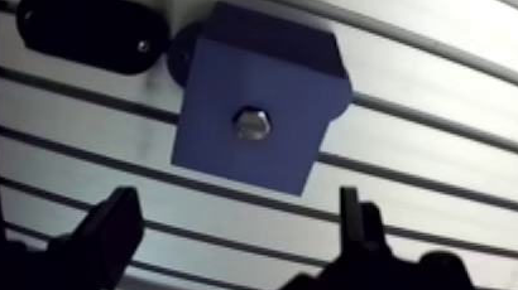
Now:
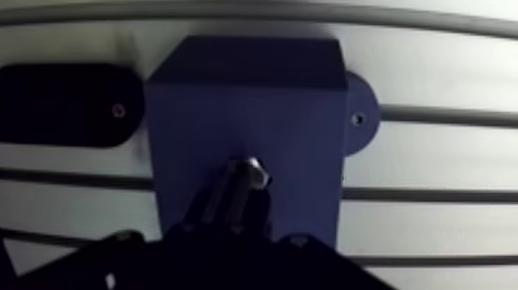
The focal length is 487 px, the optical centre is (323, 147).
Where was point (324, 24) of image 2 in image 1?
[325, 19]
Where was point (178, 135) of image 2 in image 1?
[212, 81]
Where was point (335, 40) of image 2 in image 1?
[332, 35]
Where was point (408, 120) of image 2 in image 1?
[370, 107]
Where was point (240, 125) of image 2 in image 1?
[261, 84]
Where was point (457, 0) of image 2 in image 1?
[431, 27]
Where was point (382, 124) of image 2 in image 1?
[350, 106]
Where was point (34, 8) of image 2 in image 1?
out of view
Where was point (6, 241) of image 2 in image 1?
out of view
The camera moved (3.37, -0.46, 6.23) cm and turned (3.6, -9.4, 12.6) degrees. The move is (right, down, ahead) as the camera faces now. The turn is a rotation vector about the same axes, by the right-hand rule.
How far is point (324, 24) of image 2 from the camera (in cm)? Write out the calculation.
Same point in image 1: (325, 19)
Lens distortion: small
With the camera's turn undone = (325, 19) rotated by (-3.6, 9.4, -12.6) degrees = (380, 44)
Parallax in x = 380 − 324 = 56 px
Pixels from centre = 380 − 323 = 57 px
Depth = (focal length × move right − pixels from centre × move ahead) / parallax = (487 × 3.37 − 57 × 6.23) / 56 = (1641.19 − 355.11) / 56 = 1286.08 / 56 = 23.0 cm
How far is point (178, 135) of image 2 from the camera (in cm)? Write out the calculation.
Same point in image 1: (212, 81)
Lens distortion: small
With the camera's turn undone = (212, 81) rotated by (-3.6, 9.4, -12.6) degrees = (286, 129)
Parallax in x = 286 − 178 = 108 px
Pixels from centre = 286 − 323 = -37 px
Depth = (focal length × move right − pixels from centre × move ahead) / parallax = (487 × 3.37 − (-37) × 6.23) / 108 = (1641.19 − (-230.51)) / 108 = 1871.7 / 108 = 17.3 cm
